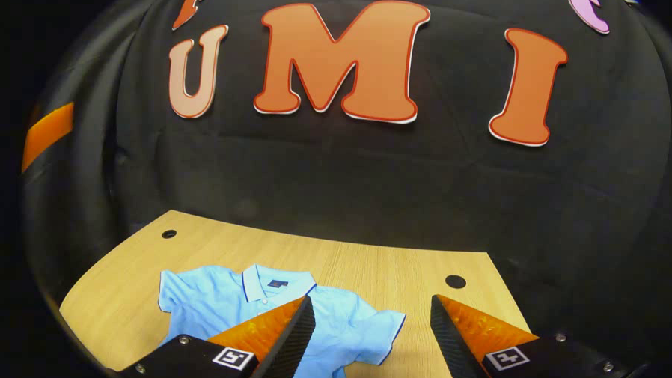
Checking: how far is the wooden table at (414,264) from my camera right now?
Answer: 53.8 cm
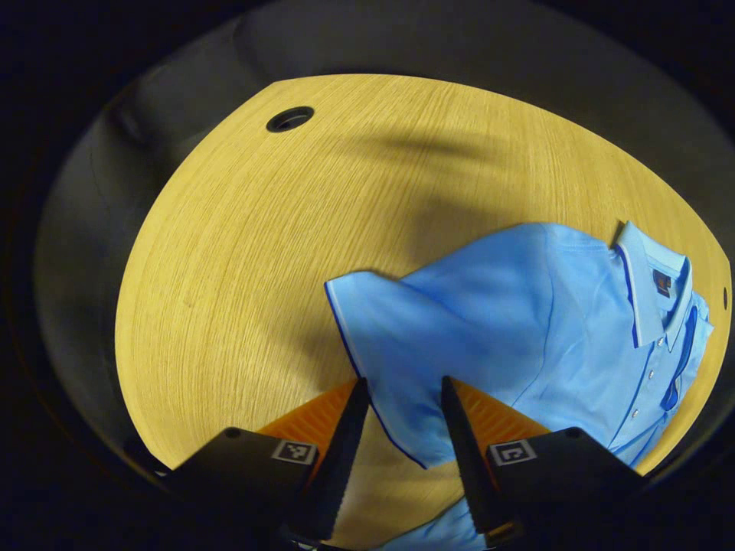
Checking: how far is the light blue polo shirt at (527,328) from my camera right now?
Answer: 12.3 cm
